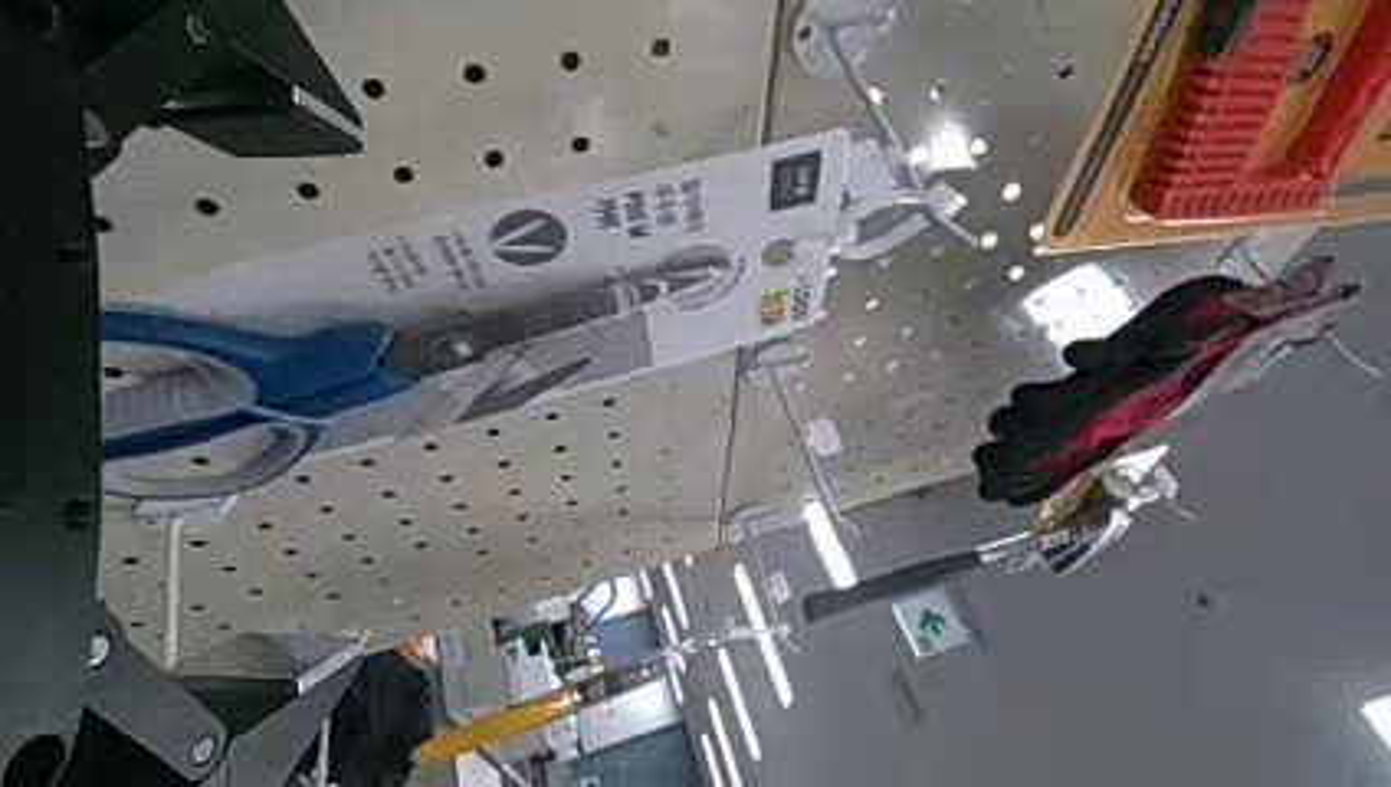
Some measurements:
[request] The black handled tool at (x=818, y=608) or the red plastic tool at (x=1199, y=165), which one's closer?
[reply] red plastic tool
